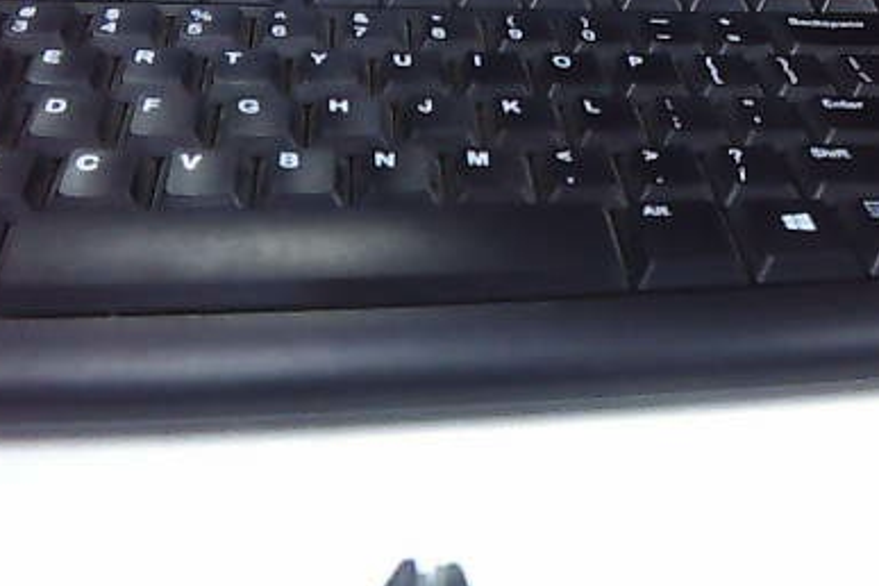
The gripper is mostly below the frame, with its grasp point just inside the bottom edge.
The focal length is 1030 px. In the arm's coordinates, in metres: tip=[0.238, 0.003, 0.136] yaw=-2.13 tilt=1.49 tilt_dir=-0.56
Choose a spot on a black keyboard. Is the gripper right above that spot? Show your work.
Black keyboard: at (105, 180)
Going straight down, the gripper lands: below the picture
Error right in the picture ~ -0.071 m
Error up in the picture ~ 0.102 m
Picture right, in the arm's axes = (cos(yaw), sin(yaw)) = (cos(-2.13), sin(-2.13)) = (-0.531, -0.848)
Picture up, in the arm's axes = (-sin(yaw), cos(yaw)) = (0.848, -0.531)
Move = error right * picture right + error up * picture up = -0.071 * (-0.531, -0.848) + 0.102 * (0.848, -0.531) = (0.124, 0.006) m
Goal = tip + move = (0.238, 0.003) + (0.124, 0.006) = (0.362, 0.009) m
Distance to move = sqrt(0.124**2 + 0.006**2) = 0.124 m
Lined up (within 0.02 m)? 0.124 >= 0.02, so no
